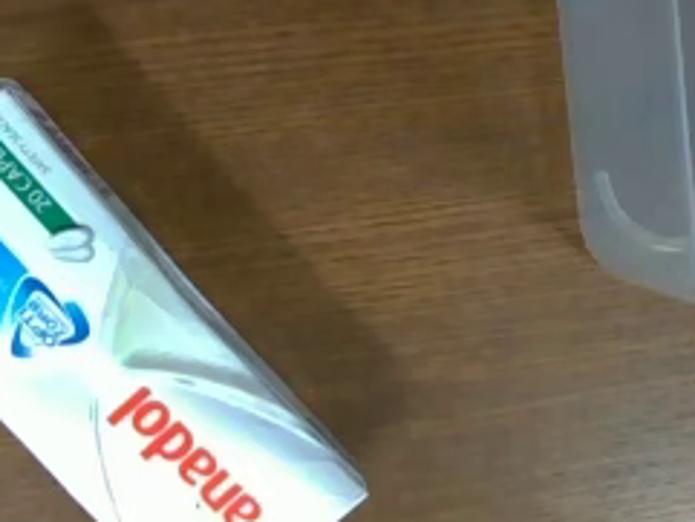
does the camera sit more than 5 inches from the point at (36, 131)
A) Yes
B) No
A
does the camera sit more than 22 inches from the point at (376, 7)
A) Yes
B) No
B
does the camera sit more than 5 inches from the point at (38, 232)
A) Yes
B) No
A
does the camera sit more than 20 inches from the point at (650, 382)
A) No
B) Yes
A
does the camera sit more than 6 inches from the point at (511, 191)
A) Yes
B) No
A
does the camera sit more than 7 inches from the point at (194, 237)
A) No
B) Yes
B
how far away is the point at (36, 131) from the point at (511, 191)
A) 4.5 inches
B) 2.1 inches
A
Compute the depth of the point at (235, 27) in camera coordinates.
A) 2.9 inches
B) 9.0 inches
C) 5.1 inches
B
